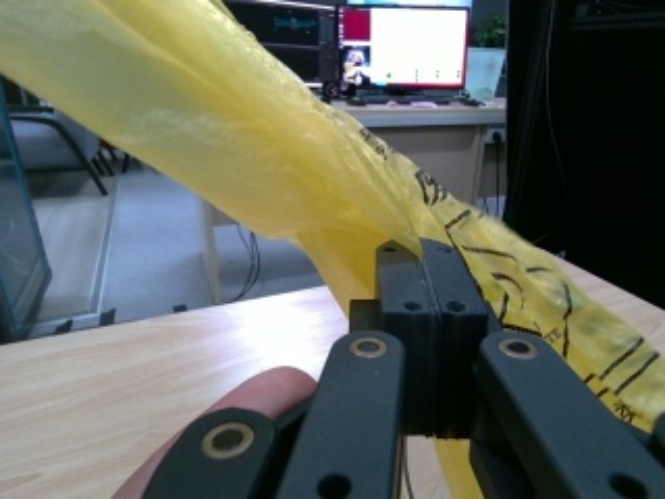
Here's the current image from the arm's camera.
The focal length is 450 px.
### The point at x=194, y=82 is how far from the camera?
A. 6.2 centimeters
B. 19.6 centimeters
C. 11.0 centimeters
C. 11.0 centimeters

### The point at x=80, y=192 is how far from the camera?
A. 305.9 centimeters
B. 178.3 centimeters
A. 305.9 centimeters

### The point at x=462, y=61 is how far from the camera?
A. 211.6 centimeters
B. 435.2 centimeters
A. 211.6 centimeters

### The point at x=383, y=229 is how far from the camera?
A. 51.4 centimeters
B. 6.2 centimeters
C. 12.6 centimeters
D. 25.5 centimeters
C. 12.6 centimeters

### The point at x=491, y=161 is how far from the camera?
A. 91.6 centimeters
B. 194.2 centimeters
B. 194.2 centimeters

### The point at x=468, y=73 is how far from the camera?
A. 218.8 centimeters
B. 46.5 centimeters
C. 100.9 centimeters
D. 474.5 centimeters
A. 218.8 centimeters

